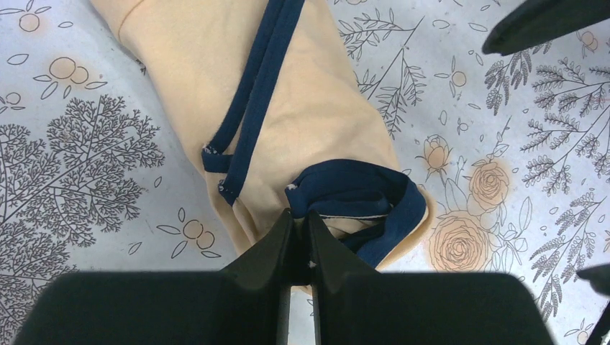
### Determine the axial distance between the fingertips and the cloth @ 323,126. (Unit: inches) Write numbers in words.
One inch

